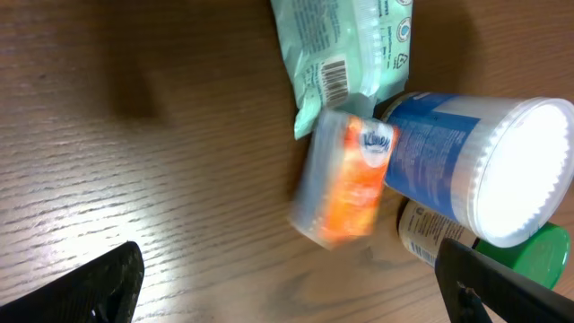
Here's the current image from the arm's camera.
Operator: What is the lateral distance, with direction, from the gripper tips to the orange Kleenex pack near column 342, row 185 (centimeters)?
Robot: 3.2 centimeters to the right.
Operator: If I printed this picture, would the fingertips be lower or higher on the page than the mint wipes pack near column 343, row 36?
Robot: Lower.
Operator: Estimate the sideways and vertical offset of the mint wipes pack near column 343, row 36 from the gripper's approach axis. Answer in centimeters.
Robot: 3.1 centimeters to the right and 6.7 centimeters up.
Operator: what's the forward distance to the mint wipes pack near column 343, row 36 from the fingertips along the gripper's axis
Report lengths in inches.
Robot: 3.6 inches.
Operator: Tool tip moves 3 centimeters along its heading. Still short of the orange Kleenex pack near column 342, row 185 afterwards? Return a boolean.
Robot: True
